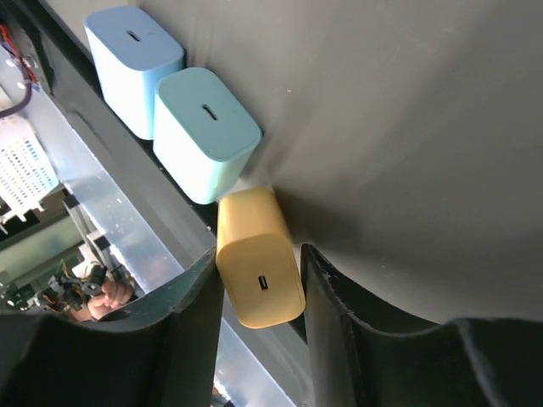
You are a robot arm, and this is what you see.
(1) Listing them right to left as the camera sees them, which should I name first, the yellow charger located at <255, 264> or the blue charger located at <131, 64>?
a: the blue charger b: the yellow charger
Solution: b: the yellow charger
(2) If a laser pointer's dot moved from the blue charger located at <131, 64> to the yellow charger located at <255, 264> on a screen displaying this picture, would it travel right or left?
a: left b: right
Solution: b: right
